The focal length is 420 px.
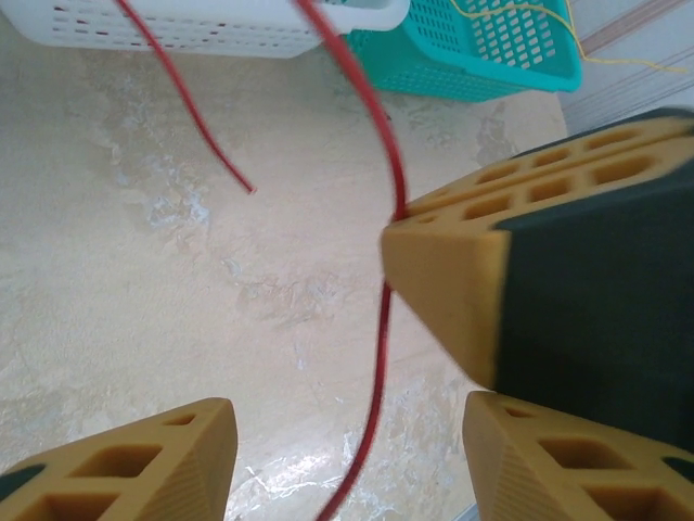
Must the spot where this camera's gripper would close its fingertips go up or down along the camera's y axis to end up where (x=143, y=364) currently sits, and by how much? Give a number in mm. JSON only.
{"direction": "down", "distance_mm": 31}

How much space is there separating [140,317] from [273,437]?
123mm

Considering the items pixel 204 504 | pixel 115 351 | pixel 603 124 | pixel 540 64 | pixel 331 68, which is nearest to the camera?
pixel 204 504

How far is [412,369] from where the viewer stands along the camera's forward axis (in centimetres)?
37.6

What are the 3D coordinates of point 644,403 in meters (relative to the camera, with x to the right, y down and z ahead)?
(0.051, 0.025, 0.071)

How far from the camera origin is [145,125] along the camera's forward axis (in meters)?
0.284

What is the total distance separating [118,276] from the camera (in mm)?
259

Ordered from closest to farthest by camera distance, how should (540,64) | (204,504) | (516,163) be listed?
(204,504)
(516,163)
(540,64)

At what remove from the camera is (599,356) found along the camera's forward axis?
71 mm

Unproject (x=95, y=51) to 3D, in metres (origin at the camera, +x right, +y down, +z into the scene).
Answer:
(-0.162, -0.136, 0.275)

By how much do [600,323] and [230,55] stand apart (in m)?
0.336

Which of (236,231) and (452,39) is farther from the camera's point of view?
(452,39)

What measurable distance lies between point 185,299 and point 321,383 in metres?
0.120

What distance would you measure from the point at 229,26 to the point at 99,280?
0.171 m

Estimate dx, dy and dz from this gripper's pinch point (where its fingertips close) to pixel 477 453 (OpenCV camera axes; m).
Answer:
(0.027, 0.005, -0.008)

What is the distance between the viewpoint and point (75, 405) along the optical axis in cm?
23.4

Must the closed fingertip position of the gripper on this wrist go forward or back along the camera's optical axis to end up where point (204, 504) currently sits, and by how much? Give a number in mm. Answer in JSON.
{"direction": "back", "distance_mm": 19}

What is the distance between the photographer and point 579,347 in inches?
2.85

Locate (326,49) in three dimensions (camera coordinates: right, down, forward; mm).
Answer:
(-14, -192, 387)

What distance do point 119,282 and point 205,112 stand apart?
0.138 meters

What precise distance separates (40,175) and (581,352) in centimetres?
28.6

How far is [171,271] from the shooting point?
277 mm

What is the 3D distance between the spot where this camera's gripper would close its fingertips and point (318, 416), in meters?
0.239

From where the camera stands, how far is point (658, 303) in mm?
64

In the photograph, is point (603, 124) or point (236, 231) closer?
point (236, 231)

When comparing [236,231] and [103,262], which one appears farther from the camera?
[236,231]

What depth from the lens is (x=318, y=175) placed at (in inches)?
14.04
